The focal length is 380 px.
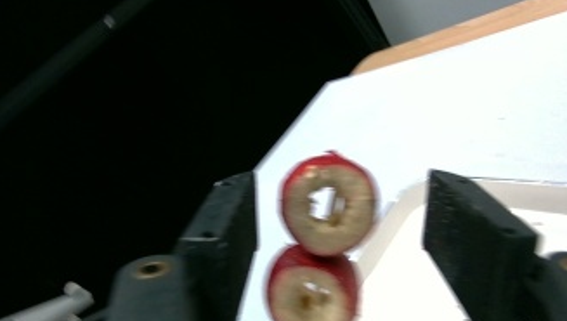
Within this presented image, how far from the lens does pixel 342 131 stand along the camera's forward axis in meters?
0.467

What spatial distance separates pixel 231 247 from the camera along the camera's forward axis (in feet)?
0.263

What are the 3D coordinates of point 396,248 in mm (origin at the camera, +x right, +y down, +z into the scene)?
(78, 61, 254)

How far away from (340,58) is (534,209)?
1339 mm

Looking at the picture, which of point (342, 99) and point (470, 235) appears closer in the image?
point (470, 235)

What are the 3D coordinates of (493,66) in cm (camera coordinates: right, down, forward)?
(19.3, -8.6, 33.6)

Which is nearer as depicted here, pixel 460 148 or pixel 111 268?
pixel 460 148

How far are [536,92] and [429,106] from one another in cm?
10.4

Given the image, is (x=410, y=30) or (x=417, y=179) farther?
(x=410, y=30)

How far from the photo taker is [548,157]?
0.728 feet

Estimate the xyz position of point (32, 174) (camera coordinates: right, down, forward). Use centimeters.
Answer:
(-65.8, 3.7, 103.3)

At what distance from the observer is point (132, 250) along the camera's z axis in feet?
3.766

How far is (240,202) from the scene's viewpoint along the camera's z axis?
91 mm

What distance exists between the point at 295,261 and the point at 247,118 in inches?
47.63

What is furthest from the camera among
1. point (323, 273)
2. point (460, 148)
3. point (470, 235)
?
point (460, 148)

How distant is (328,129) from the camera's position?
49.9 centimetres

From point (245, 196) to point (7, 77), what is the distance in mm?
1153

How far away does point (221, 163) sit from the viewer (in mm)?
1264

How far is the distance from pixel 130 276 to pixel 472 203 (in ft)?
0.227

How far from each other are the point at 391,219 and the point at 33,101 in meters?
1.070

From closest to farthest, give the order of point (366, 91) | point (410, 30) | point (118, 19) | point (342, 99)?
point (366, 91), point (342, 99), point (118, 19), point (410, 30)

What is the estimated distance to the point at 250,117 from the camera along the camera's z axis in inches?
51.54

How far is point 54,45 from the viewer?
104.2 cm
